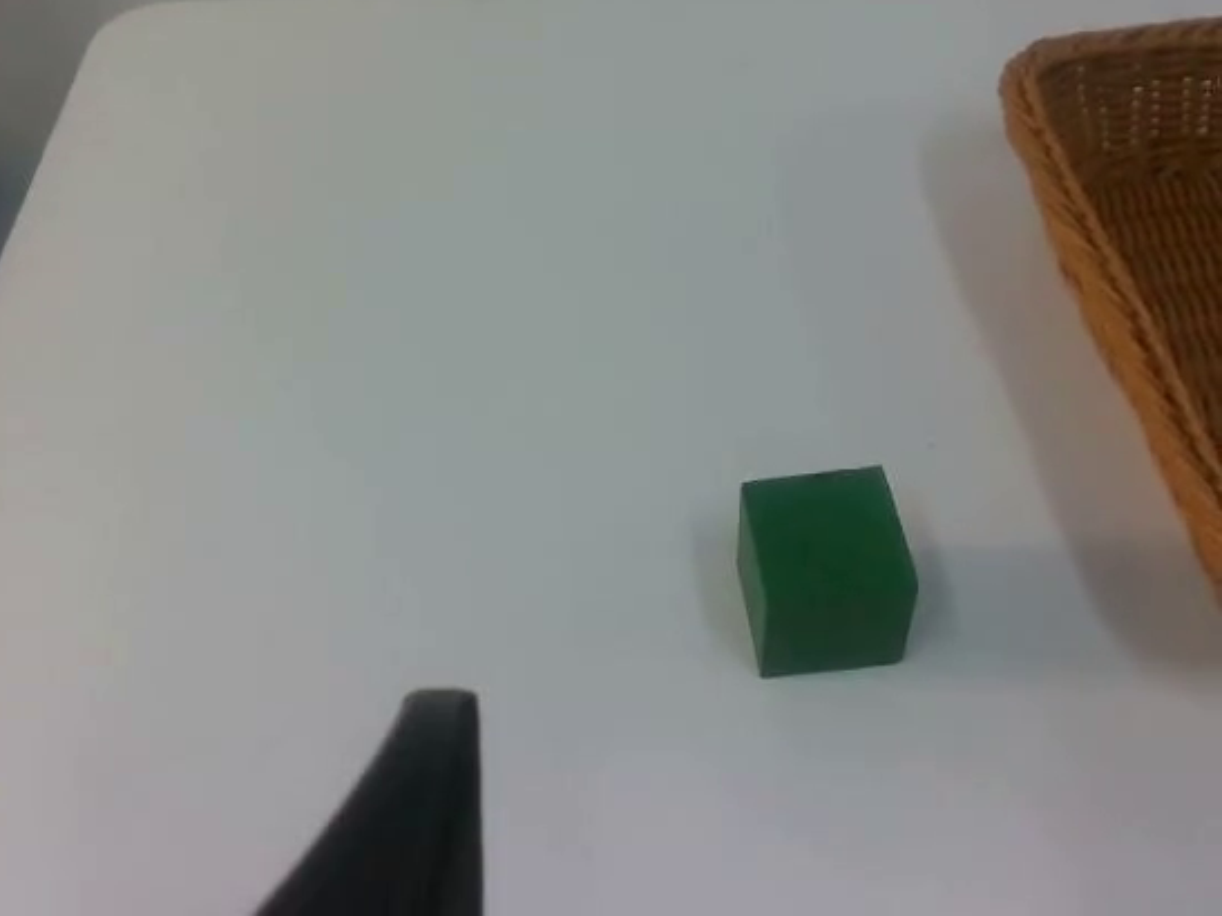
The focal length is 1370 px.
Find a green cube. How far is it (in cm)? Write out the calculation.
Location: (820, 568)
Endpoints: (816, 474), (838, 670)
Span in the image = √((838 − 816)² + (670 − 474)²) = 197 px
Physical span ≈ 6.6 cm
Depth = focal length × physical span ÷ span in the image = 1370 × 6.6 ÷ 197 = 45.9 cm
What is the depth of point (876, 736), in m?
0.453
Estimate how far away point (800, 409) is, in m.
0.546
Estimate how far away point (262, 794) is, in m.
0.459
